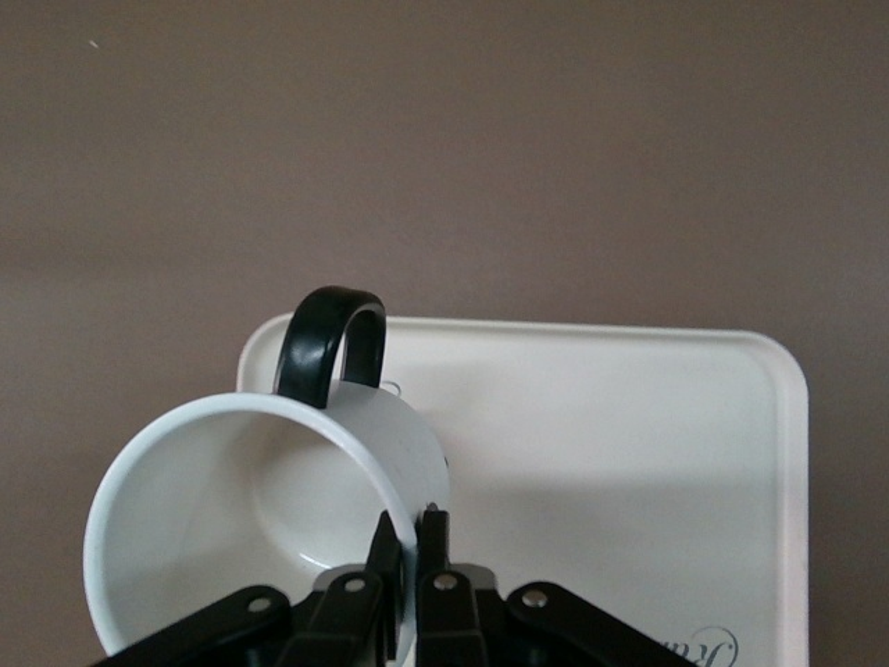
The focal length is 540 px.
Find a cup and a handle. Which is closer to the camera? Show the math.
Cup: at (242, 489), depth ~ 19.9 cm
Handle: at (335, 313), depth ~ 15.6 cm
Compare the depths: 15.6 < 19.9
Closer: handle
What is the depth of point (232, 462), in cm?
19.2
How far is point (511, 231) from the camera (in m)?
0.306
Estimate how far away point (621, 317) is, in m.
0.299
